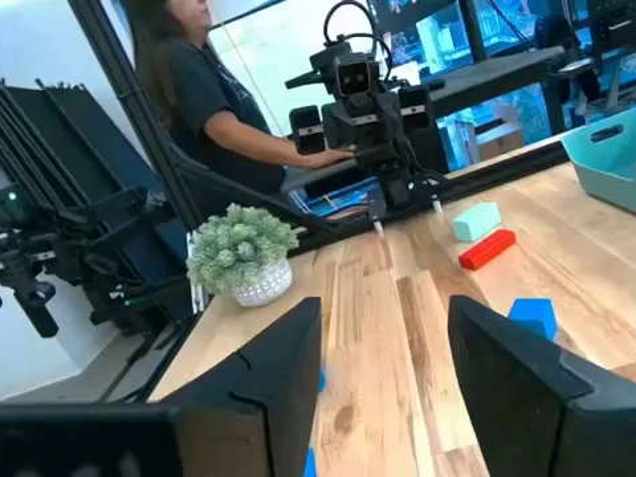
**Question:** Depth-wise, how much farther is pixel x=86, y=380 than pixel x=415, y=440? Give it in cm.
**Answer:** About 188.5 cm.

**Question:** Please compare pixel x=582, y=35 and pixel x=538, y=149 and say which is nearer to the camera.
**Answer:** Pixel x=538, y=149.

**Question:** camera to pixel x=310, y=338 distance pls
Give it in cm.
**Answer:** About 8.7 cm.

**Question:** For this image, determine the depth of pixel x=387, y=293. Give it in cm.
**Answer:** About 52.5 cm.

**Question:** What's the depth to pixel x=69, y=244? Give it in cm.
**Answer:** About 82.1 cm.

**Question:** Length of the straight line joining pixel x=69, y=244 and pixel x=86, y=380? Give it in cm.
**Answer:** About 167.4 cm.

